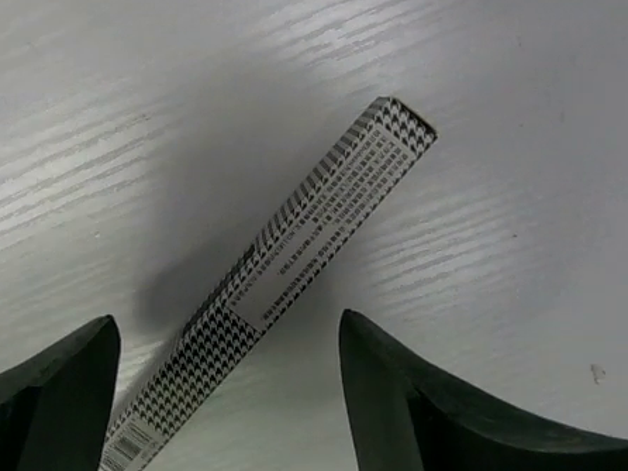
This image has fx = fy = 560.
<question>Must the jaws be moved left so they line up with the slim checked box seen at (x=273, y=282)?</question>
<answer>No</answer>
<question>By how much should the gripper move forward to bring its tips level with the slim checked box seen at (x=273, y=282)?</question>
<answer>Around 0.9 centimetres to go.</answer>
